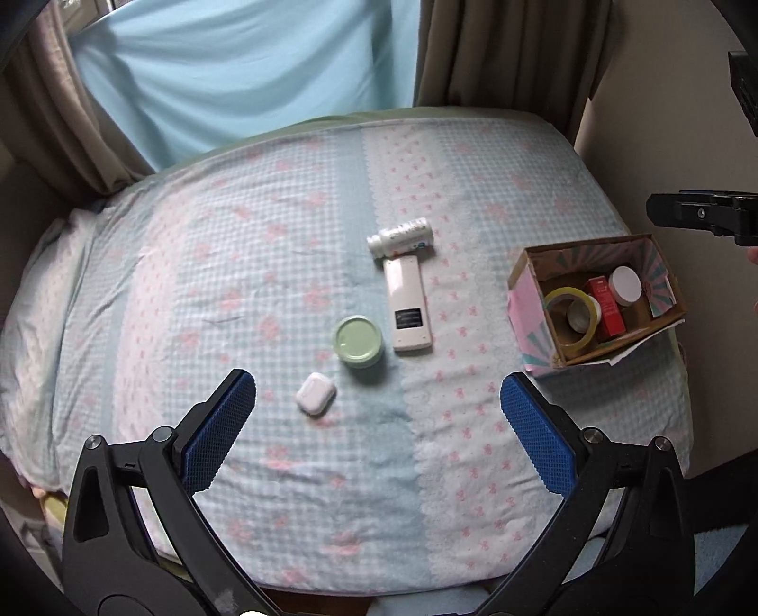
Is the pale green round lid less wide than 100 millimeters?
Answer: Yes.
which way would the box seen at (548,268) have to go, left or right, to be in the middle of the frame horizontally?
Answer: Left.
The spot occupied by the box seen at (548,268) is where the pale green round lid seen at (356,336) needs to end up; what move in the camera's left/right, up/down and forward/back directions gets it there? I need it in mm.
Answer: Right by 302 millimeters, up by 98 millimeters, forward by 13 millimeters.
